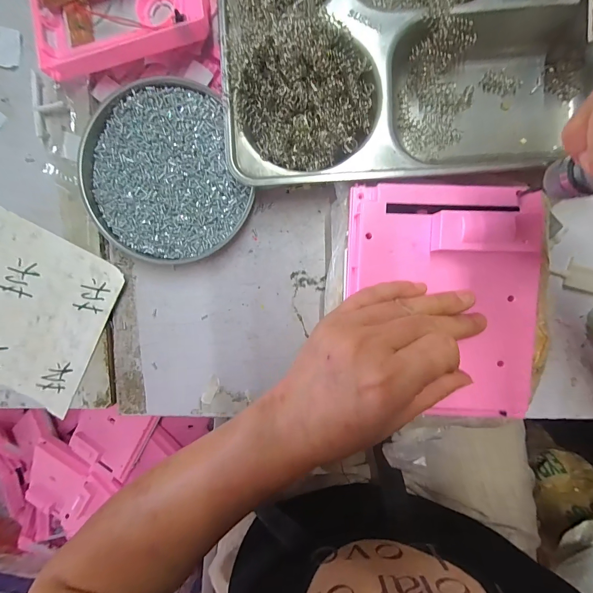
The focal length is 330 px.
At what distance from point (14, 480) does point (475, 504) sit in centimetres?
92.7

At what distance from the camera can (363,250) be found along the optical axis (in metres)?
0.217

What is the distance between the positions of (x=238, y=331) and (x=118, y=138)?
18.2 cm

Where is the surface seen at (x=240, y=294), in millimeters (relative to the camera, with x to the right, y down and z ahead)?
(-49, -2, 283)

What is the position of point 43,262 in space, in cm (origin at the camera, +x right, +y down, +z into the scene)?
(-21.6, -2.9, 27.8)

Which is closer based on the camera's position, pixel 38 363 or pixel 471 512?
pixel 38 363

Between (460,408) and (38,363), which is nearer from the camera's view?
(460,408)

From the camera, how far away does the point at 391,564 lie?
0.687ft

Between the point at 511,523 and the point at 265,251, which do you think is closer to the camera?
the point at 265,251

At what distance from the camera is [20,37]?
0.262m

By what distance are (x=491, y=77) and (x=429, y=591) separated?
35.0cm

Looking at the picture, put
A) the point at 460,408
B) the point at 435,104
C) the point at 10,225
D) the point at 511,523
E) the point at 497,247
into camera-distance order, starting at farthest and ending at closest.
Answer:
the point at 511,523, the point at 10,225, the point at 435,104, the point at 460,408, the point at 497,247

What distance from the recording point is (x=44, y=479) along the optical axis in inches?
25.37

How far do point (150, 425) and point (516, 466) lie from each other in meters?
0.553

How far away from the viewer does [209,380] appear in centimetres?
29.0

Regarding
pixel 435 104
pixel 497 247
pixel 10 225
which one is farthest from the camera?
pixel 10 225

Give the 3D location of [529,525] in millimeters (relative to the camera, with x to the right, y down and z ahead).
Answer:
(254, 248, 353)

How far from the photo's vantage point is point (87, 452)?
57.3 cm

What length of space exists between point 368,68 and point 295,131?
0.064 metres

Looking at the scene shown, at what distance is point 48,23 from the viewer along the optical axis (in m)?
0.246

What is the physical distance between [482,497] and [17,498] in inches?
36.51

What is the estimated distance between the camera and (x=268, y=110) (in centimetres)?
22.9

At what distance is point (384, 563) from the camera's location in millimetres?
211
